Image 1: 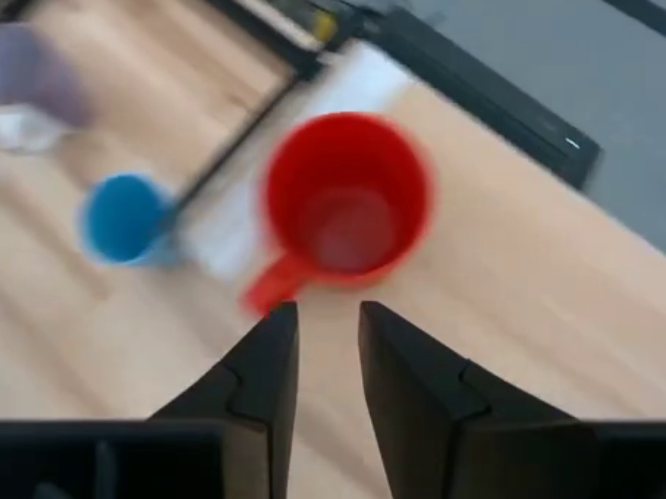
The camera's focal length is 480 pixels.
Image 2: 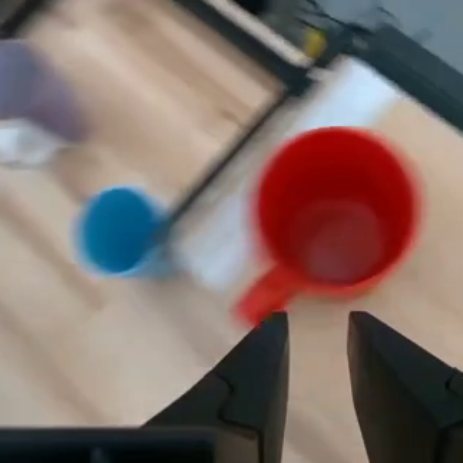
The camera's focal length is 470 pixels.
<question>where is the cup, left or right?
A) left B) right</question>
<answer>A)</answer>
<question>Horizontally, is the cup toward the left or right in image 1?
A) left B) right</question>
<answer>A)</answer>
